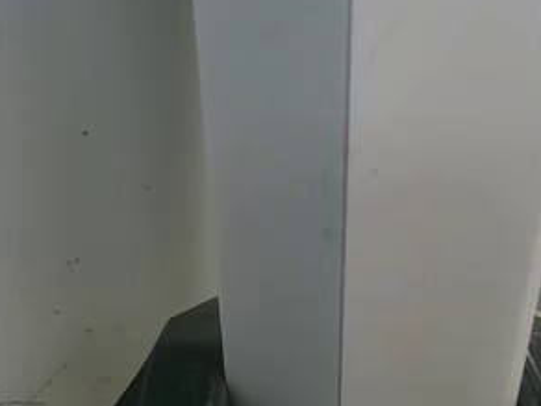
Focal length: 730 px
point <380, 264> depth from viewpoint: 0.060 meters
camera depth of point <143, 380>: 0.072 meters
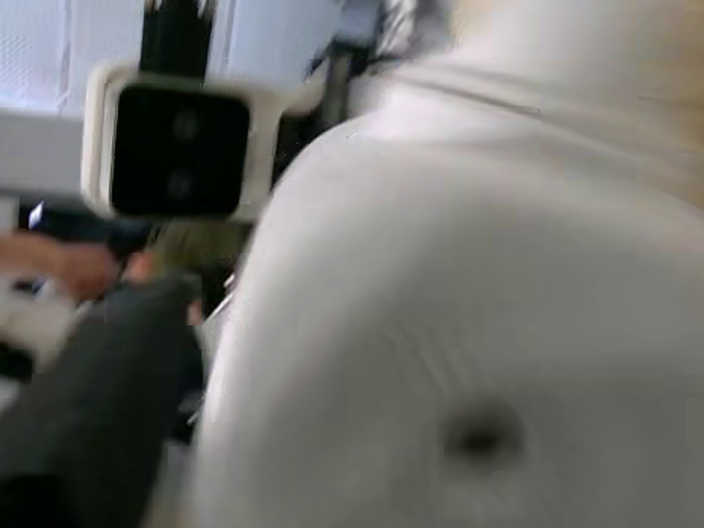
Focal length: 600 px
point <380, 415> depth from viewpoint: 0.067 meters
camera depth of point <100, 194>: 0.174 meters
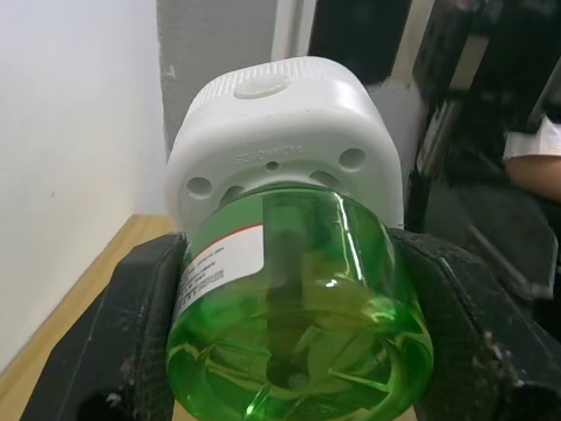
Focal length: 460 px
point <390, 215> depth from viewpoint: 0.108 meters
camera depth of the heater at <278, 143>: 0.093 meters
